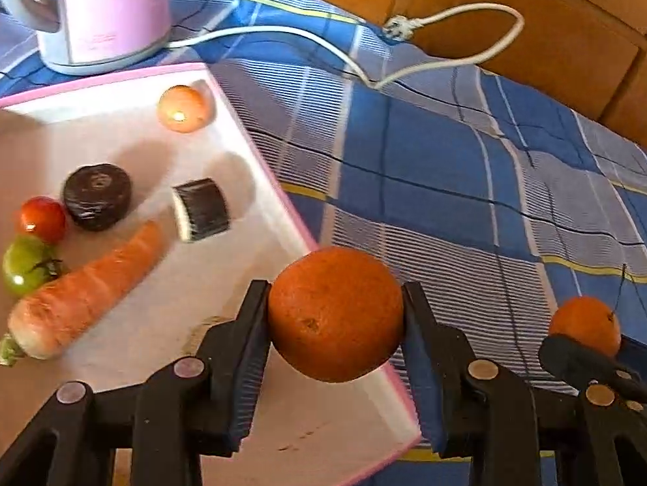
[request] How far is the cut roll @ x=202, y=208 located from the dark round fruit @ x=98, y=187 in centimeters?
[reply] 6.4
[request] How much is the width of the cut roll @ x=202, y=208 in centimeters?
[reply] 2.8
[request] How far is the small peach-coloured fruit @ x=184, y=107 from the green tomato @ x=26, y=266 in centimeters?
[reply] 15.3
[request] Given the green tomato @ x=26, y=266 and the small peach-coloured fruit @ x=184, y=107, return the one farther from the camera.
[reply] small peach-coloured fruit
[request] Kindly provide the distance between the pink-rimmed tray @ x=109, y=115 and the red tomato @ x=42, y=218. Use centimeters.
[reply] 11.9
